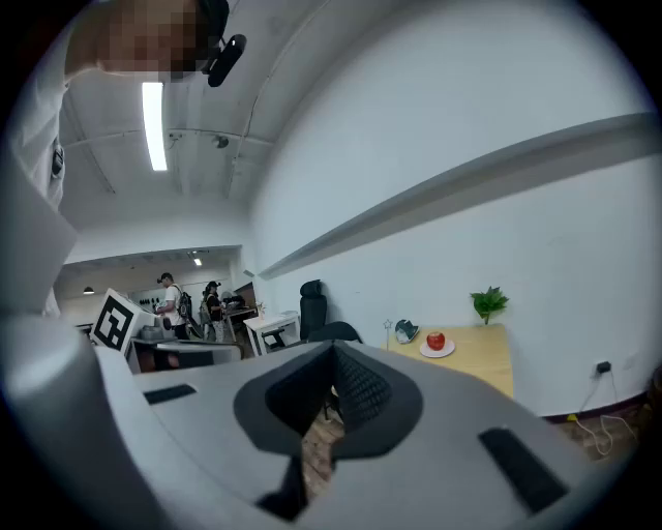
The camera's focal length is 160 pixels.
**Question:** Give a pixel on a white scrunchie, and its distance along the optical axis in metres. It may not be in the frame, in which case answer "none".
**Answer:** none

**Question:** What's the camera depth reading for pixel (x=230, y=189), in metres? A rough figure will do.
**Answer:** 2.7 m

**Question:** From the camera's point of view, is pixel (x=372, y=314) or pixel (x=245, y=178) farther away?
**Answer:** pixel (x=245, y=178)

